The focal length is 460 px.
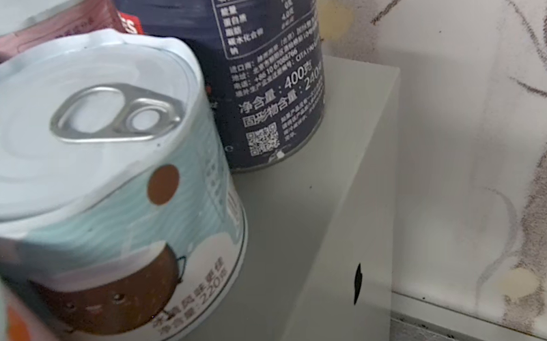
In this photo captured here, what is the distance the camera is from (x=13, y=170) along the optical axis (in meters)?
0.120

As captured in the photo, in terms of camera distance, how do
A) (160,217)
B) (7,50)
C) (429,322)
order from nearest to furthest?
(160,217), (7,50), (429,322)

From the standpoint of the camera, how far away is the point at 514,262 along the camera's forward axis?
0.442 metres

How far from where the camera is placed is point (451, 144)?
388 mm

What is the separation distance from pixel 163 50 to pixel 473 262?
0.422 m

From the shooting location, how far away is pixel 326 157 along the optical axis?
0.624ft

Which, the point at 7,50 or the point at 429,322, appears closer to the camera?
the point at 7,50

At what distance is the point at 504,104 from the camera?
1.118 feet

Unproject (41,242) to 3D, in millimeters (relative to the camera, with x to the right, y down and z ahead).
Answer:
(-50, 14, 110)

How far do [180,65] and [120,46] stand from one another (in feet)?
0.082

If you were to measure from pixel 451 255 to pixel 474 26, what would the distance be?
24.8 cm

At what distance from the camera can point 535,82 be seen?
0.319 meters

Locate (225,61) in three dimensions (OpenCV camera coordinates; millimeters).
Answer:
(-14, -34, 152)

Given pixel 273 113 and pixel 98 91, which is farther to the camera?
pixel 273 113

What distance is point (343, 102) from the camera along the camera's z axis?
0.211 metres

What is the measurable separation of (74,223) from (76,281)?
0.060 ft

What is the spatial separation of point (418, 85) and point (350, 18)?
76 mm

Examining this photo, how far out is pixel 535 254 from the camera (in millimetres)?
423

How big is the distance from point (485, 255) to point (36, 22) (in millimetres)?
432

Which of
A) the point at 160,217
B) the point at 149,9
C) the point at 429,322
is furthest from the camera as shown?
the point at 429,322

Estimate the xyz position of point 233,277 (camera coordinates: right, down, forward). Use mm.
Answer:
(-12, 33, 160)

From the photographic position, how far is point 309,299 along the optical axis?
160 mm
